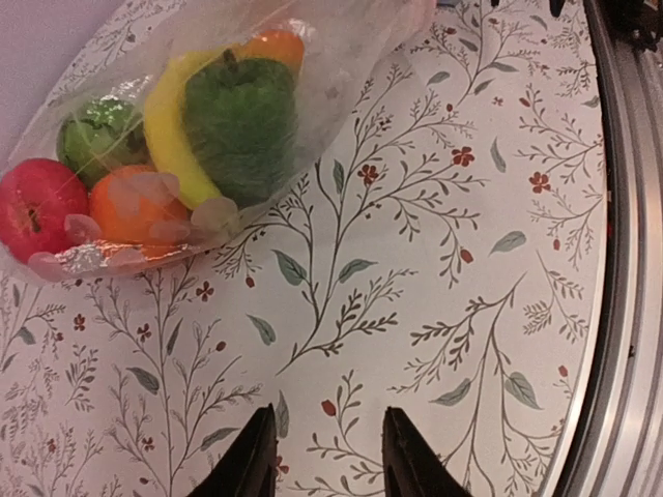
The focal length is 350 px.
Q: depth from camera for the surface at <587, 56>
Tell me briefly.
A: Close to 10.4 inches.
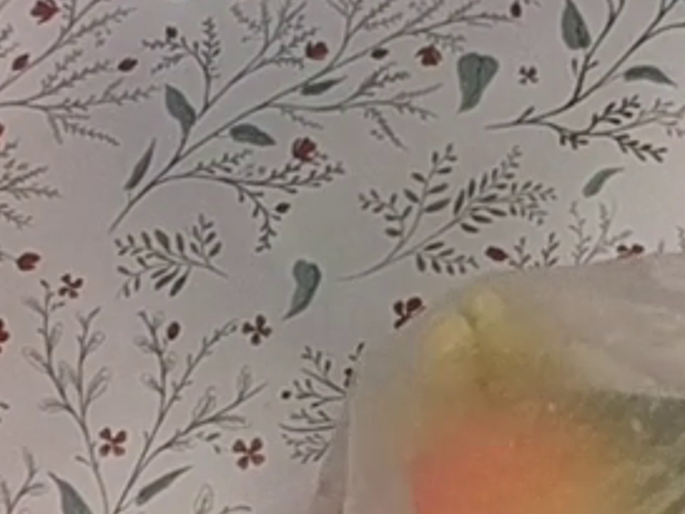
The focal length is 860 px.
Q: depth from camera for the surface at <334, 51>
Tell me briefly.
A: Close to 16.3 inches.
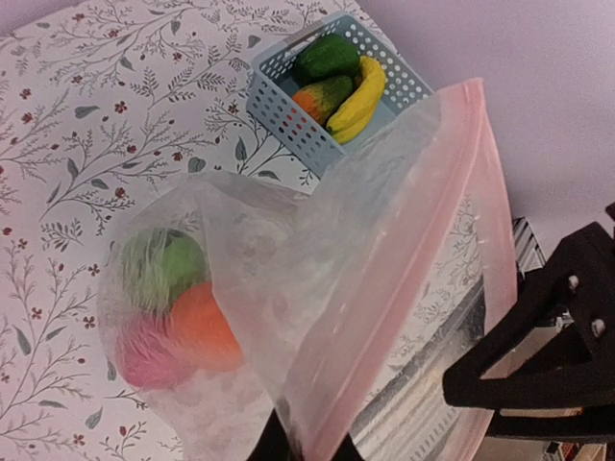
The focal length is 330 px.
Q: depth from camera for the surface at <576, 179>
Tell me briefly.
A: Close to 18.2 inches.
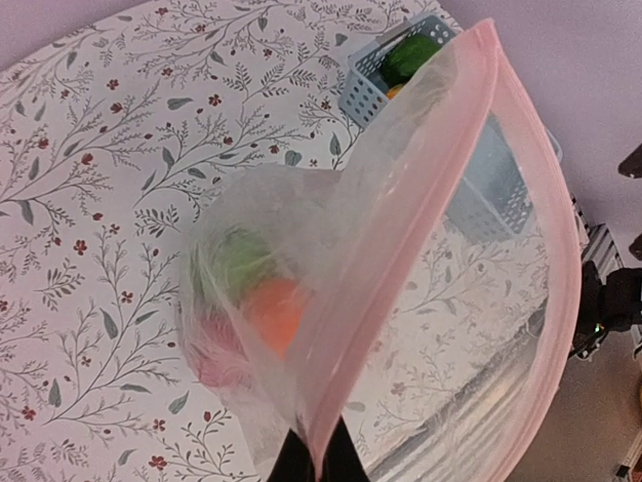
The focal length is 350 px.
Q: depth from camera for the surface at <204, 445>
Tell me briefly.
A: Close to 12.4 inches.
